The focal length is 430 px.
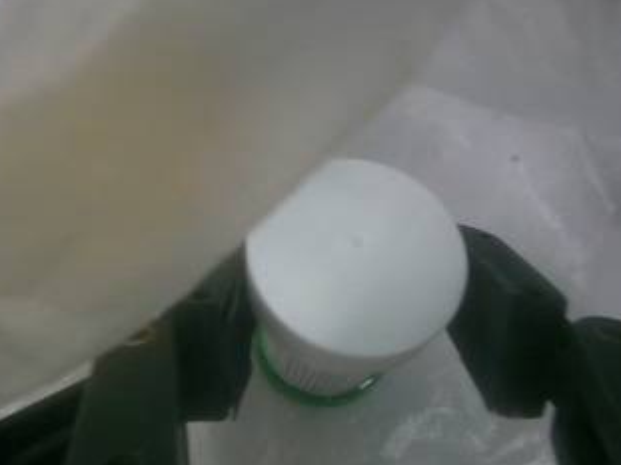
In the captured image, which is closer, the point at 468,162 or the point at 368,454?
the point at 368,454

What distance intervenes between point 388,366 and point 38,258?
101 millimetres

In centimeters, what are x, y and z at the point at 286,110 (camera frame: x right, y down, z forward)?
(-0.8, -4.1, 14.6)

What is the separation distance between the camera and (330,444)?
110 millimetres

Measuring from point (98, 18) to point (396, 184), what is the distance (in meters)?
0.15

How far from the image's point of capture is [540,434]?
0.386 ft

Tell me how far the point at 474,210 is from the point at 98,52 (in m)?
0.14

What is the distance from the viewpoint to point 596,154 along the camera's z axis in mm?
178

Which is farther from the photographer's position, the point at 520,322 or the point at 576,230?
the point at 576,230

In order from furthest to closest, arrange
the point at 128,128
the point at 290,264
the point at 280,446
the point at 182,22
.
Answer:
1. the point at 182,22
2. the point at 128,128
3. the point at 280,446
4. the point at 290,264

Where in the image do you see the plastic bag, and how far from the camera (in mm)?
(86, 160), 130 mm

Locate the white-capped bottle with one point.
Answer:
[354, 282]

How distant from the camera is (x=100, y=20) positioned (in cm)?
16.0

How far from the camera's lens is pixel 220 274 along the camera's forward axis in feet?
0.26

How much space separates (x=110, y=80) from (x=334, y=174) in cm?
11.0

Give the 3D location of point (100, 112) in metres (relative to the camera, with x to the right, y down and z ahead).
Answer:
(-0.067, -0.038, 0.137)

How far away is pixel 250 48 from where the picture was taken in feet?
0.50

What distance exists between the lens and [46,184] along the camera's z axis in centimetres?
12.6

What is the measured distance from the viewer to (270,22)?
0.16m
